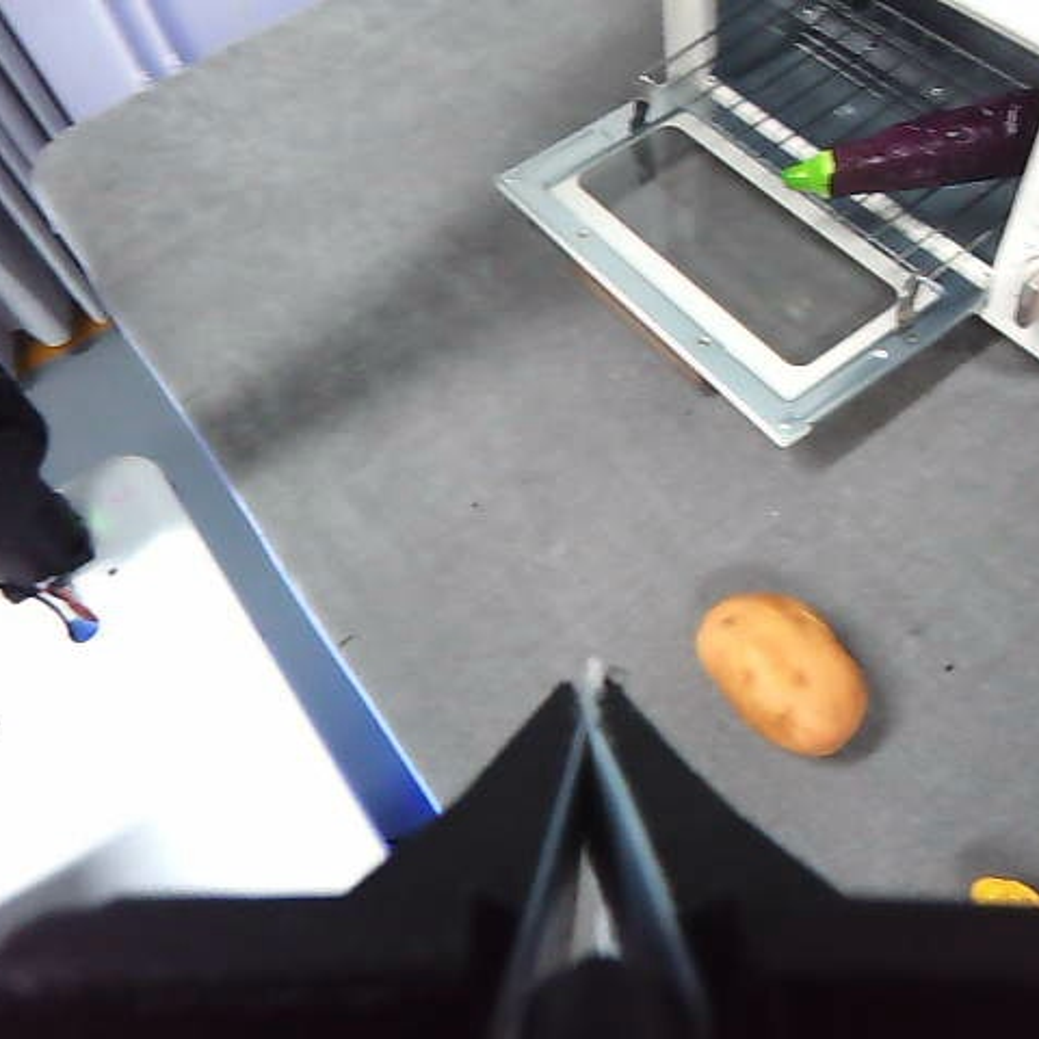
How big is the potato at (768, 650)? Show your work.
True span ≈ 9.0 cm
Opposite edges: (728, 598), (844, 746)
Span in the image = sqrt((844 - 728)^2 + (746 - 598)^2) = 188 px
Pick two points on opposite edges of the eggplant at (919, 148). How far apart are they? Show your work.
True span ≈ 3.8 cm
Opposite edges: (912, 120), (929, 187)
Span in the image = sqrt((929 - 912)^2 + (187 - 120)^2) = 69 px
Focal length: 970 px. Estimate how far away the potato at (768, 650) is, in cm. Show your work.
Depth = focal length * true span / span in the image = 970 * 9.0 / 188 = 46.4 cm
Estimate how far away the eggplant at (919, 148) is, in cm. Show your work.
Depth = focal length * true span / span in the image = 970 * 3.8 / 69 = 53.4 cm
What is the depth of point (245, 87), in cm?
80.6
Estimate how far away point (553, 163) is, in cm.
66.9
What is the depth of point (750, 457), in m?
0.587
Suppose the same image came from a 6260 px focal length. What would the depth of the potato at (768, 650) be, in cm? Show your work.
Depth = focal length * true span / span in the image = 6260 * 9.0 / 188 = 299.7 cm
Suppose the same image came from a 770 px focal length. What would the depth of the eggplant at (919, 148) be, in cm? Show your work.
Depth = focal length * true span / span in the image = 770 * 3.8 / 69 = 42.4 cm
